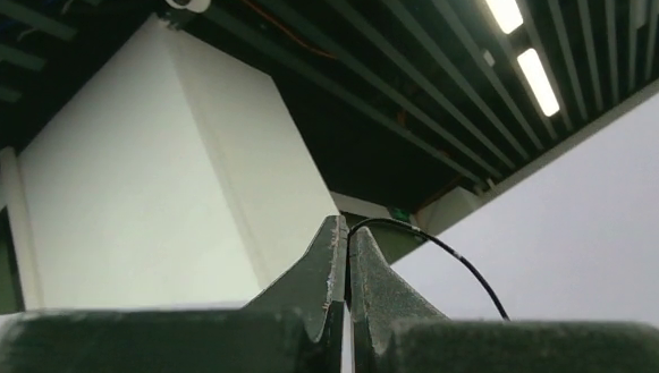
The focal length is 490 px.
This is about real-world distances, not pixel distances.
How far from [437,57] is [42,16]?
5.652ft

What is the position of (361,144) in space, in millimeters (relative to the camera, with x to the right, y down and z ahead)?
(201, -263, 3049)

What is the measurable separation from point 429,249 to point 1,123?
1.603m

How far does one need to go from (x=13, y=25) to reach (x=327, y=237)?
67.71 inches

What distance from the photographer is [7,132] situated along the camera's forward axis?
1743mm

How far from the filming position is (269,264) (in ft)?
3.902

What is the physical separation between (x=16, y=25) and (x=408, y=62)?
165.9cm

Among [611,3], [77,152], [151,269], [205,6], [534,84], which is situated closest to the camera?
[151,269]

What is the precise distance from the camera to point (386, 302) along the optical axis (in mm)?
86

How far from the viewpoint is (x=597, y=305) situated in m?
0.665

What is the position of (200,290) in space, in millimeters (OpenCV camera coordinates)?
(-306, 247, 1187)

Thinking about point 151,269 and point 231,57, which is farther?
point 231,57

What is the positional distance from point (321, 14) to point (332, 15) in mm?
55

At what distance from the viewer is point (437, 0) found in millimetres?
2072

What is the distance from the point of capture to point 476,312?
2.446ft

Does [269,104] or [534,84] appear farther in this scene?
[534,84]

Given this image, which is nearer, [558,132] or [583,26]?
[583,26]

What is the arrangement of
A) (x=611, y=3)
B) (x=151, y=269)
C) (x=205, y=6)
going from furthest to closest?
(x=611, y=3) > (x=205, y=6) > (x=151, y=269)

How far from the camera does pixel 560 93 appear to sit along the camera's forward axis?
3431 millimetres

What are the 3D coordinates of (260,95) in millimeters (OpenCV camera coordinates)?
(-252, -335, 1808)

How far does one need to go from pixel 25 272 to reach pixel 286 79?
1.314 metres

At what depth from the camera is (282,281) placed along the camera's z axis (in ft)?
0.317

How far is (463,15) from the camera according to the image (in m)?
2.311
